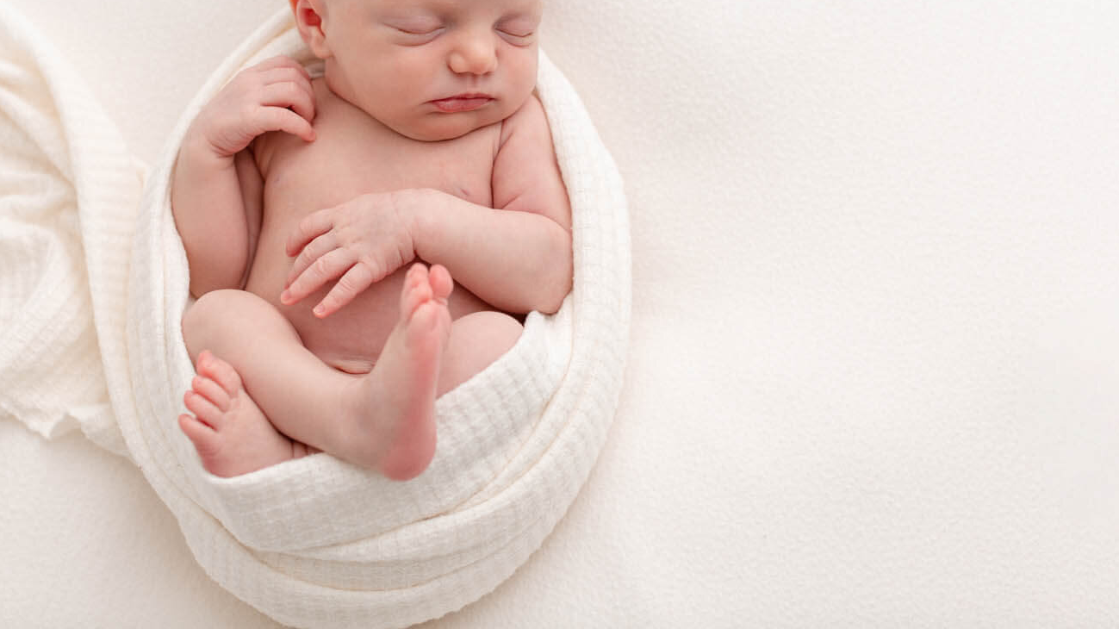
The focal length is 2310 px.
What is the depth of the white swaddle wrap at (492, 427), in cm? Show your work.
Edge pixels: (288, 13), (288, 625)
True size: about 22.9 cm
Apparent size = 625 - 13 = 612 px
Distance from the camera = focal length * true size / apparent size = 2310 * 22.9 / 612 = 86.4 cm
